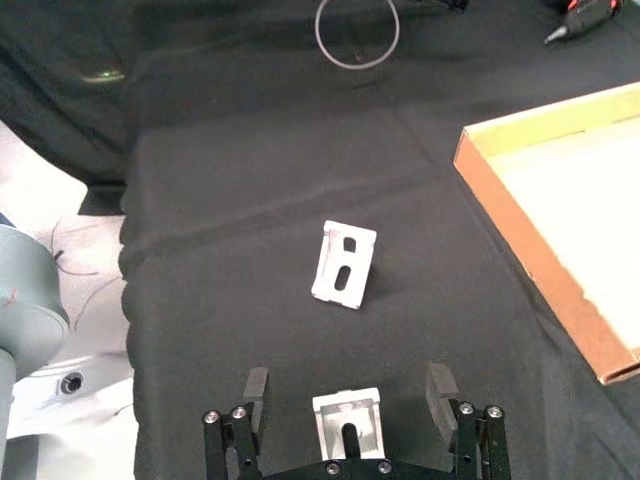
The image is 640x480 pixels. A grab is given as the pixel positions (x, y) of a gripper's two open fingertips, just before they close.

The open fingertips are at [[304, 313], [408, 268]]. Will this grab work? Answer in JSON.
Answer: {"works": false, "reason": "slips"}

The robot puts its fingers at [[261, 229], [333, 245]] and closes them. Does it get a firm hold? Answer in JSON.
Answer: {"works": false, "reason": "finger_hits_object"}

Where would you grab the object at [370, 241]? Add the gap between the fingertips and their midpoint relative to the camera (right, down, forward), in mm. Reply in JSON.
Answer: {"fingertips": [[305, 260], [382, 281]], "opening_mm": 57, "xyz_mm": [17, 21, 280]}

